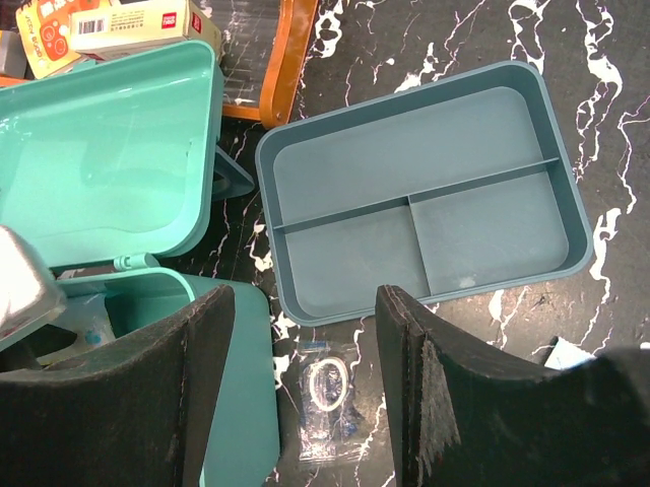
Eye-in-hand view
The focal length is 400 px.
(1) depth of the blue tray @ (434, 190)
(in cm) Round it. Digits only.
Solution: 29
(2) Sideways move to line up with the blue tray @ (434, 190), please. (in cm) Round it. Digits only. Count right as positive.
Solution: 9
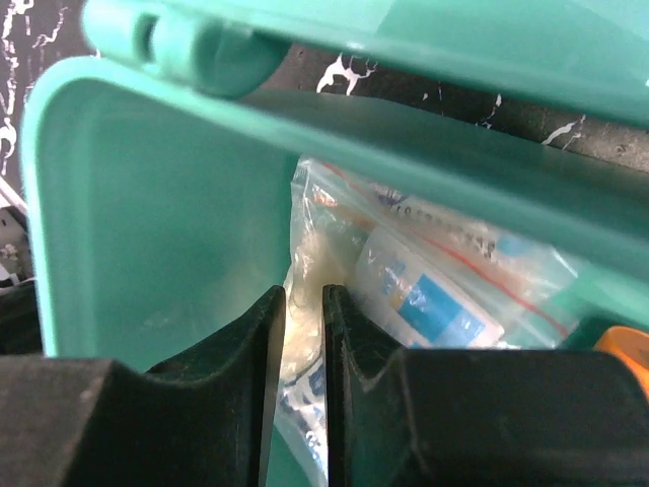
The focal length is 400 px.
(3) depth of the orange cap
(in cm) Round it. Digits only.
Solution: 12
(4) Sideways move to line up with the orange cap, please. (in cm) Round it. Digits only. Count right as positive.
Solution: 10
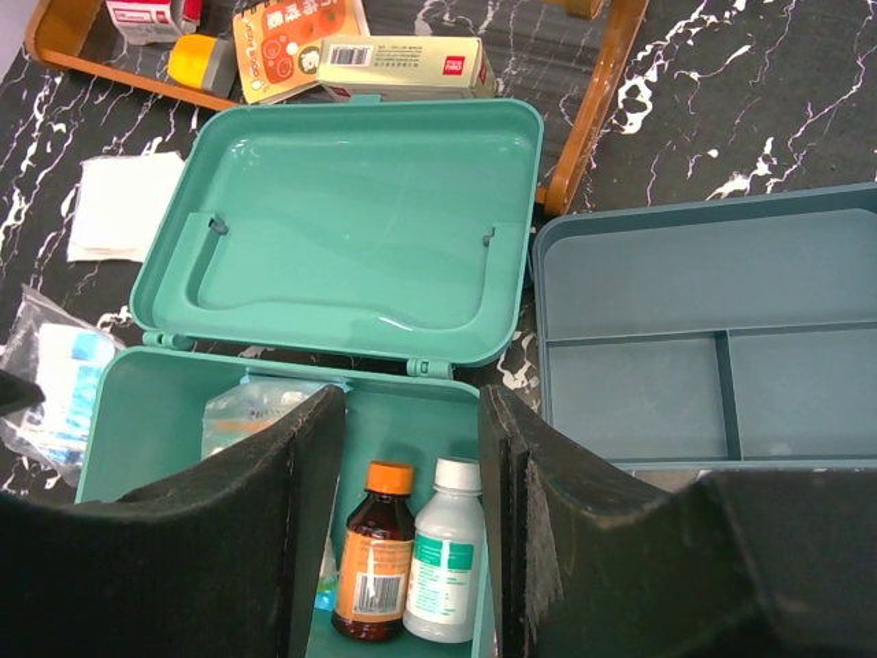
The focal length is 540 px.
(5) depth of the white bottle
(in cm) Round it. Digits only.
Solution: 30
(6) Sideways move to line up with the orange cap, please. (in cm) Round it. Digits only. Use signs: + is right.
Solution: -2
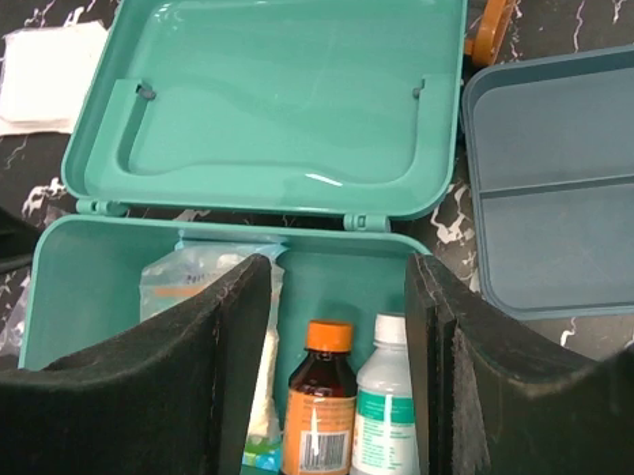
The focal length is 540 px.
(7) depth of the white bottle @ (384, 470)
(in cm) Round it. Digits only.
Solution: 30
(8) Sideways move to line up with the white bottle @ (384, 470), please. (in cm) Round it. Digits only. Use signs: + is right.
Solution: 2
